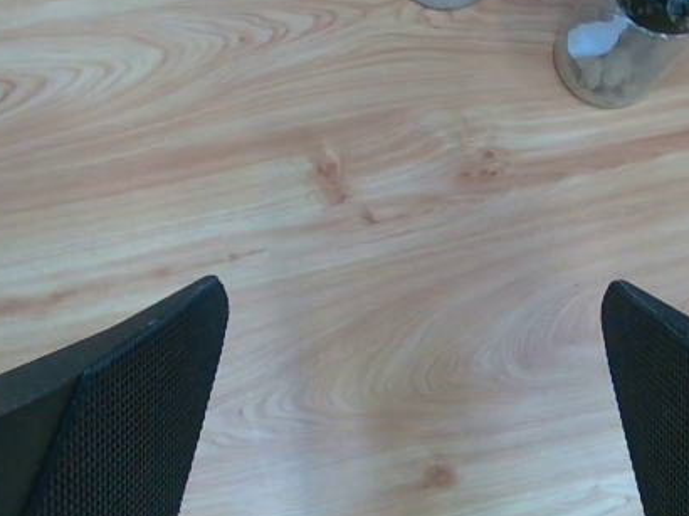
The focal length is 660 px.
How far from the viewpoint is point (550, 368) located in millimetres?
350

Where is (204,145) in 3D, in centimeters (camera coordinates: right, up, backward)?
(-7.8, 6.4, -37.5)

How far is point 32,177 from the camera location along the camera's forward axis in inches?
14.72

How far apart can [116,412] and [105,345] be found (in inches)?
0.48

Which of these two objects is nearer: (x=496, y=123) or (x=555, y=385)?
(x=555, y=385)

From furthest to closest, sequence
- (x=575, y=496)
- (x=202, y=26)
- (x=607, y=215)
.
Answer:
(x=202, y=26), (x=607, y=215), (x=575, y=496)

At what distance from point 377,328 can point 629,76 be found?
19.2 centimetres

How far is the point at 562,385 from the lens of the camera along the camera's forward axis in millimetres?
349

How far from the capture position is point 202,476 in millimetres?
347

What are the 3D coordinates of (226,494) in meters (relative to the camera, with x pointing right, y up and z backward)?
(-0.058, -0.118, -0.345)

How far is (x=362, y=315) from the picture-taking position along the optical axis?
14.08 inches

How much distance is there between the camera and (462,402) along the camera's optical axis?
1.145 ft

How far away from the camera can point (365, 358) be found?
1.161 ft

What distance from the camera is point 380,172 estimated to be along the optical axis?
0.370 meters

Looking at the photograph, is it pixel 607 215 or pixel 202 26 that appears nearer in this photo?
pixel 607 215

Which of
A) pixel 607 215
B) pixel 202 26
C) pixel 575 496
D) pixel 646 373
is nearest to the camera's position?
pixel 646 373

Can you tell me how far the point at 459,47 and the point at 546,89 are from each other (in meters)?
0.058

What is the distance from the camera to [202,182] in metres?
0.371

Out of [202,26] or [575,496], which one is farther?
[202,26]

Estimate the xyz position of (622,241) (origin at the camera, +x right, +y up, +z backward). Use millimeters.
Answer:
(159, 9, -360)

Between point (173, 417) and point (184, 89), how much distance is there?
0.291 meters

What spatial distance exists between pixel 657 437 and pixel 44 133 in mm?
360

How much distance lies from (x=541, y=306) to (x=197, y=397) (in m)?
0.258
